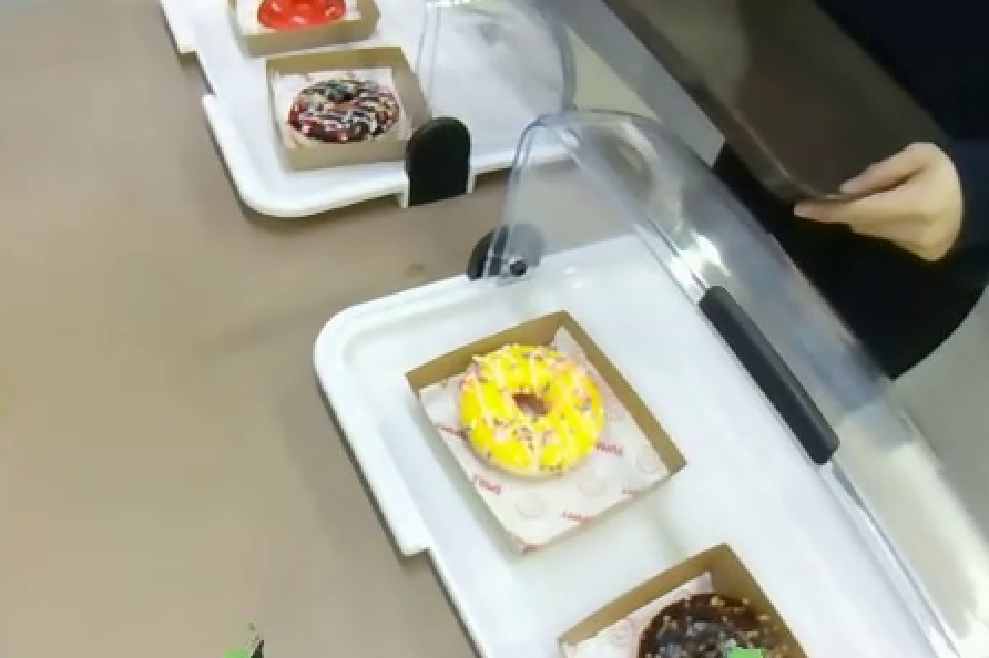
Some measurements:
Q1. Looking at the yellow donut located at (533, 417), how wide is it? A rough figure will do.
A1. 4 inches

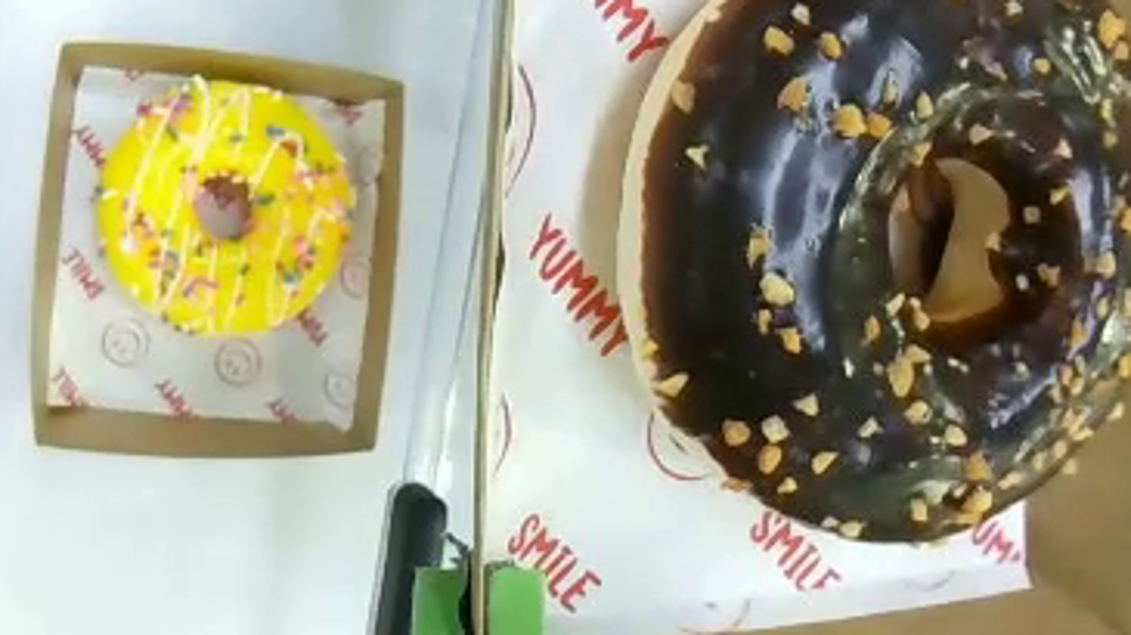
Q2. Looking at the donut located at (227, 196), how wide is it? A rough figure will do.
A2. 4 inches

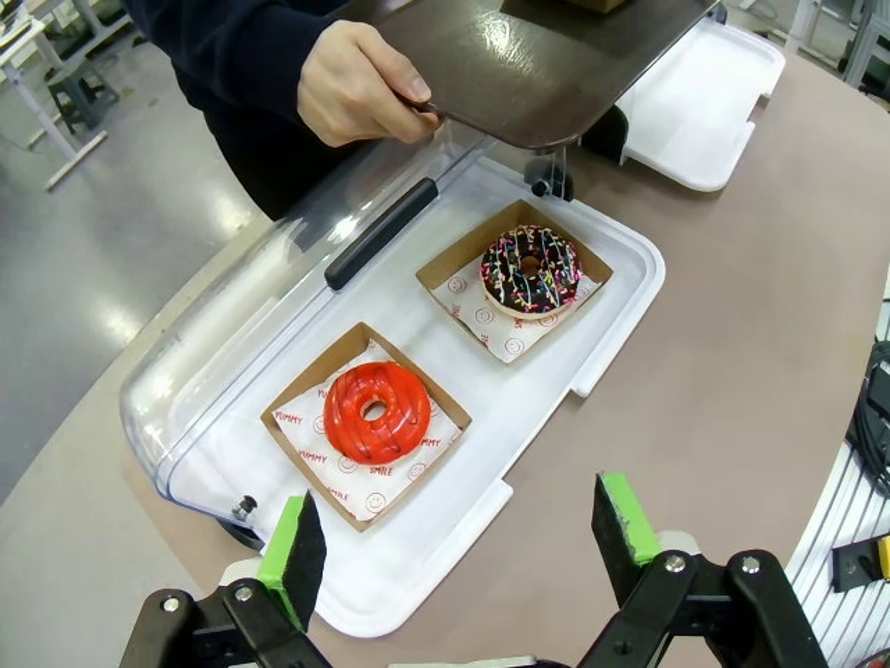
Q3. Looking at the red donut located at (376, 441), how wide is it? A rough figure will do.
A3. 4 inches

